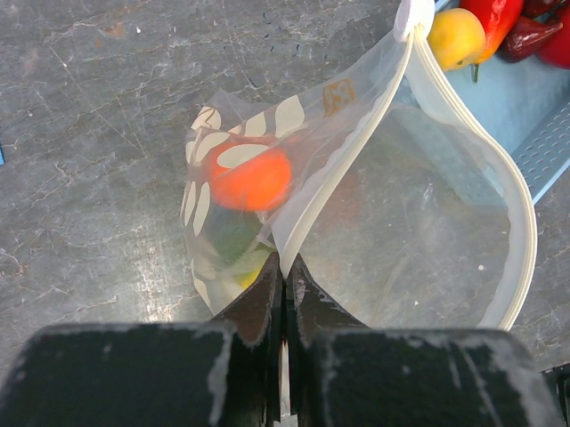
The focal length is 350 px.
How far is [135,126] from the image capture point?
324mm

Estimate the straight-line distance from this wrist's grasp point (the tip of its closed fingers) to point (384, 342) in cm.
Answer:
11.7

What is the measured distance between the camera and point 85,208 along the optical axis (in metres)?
0.313

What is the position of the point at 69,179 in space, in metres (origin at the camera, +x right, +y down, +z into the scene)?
(-0.199, -0.030, 0.310)

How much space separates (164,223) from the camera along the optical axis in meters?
0.330

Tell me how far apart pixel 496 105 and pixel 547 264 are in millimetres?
217

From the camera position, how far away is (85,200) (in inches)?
12.34

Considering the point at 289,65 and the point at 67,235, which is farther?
the point at 289,65

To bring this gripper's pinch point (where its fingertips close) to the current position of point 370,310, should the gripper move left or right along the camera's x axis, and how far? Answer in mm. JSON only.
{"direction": "right", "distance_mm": 91}

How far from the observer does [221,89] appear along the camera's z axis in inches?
13.52

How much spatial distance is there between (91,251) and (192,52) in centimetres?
21.2

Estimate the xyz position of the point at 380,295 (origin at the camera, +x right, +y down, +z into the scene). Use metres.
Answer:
(0.101, 0.093, 0.387)

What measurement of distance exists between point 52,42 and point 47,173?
117mm

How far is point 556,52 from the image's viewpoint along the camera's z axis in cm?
40.0

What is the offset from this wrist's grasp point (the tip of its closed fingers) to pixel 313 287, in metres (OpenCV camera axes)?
(0.009, 0.003, -0.046)

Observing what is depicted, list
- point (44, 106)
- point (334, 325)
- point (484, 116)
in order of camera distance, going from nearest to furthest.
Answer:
1. point (334, 325)
2. point (44, 106)
3. point (484, 116)

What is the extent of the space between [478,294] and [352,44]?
33.0 cm

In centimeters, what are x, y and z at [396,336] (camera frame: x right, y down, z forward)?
(1.0, 1.2, 3.3)

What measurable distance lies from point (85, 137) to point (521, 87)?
49.8 centimetres

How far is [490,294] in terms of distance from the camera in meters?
0.424

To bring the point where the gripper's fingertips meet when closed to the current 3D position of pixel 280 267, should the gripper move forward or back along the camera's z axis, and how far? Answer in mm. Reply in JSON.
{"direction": "back", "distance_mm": 24}

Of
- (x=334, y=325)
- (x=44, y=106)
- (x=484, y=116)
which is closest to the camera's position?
(x=334, y=325)

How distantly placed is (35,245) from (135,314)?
0.348ft

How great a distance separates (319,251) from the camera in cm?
36.9

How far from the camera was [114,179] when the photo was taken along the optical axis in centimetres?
31.9

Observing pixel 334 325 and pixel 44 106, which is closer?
pixel 334 325
